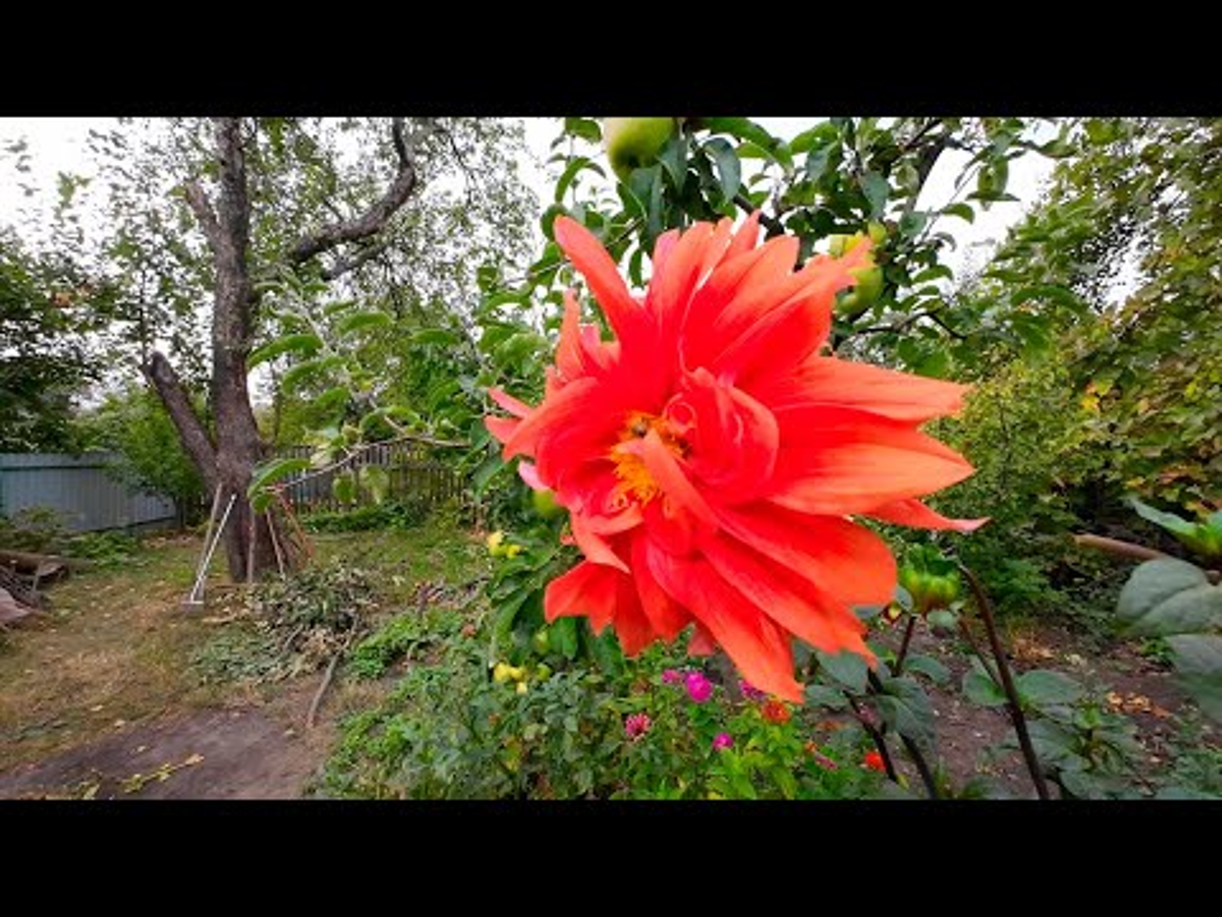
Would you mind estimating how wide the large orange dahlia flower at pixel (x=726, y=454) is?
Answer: ~19.5 centimeters
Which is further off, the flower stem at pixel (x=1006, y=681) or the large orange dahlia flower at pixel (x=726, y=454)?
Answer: the flower stem
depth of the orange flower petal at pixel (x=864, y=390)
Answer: ~27.3 centimeters
